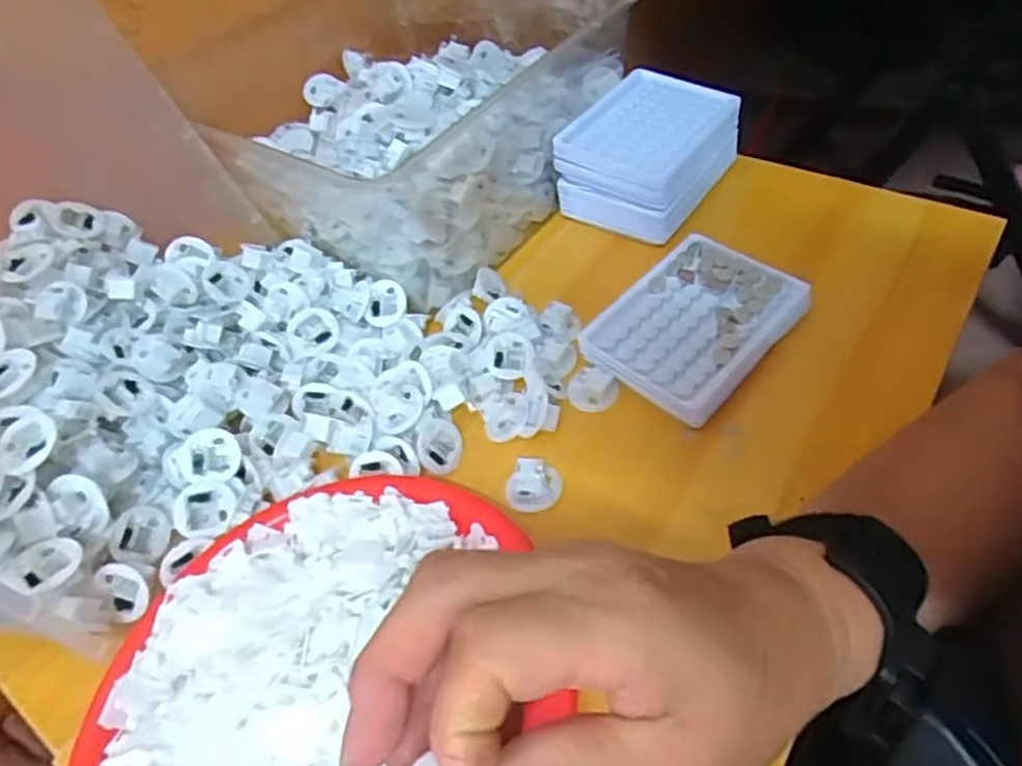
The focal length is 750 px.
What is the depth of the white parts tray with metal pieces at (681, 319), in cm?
50.2
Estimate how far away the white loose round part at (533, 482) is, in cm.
44.1
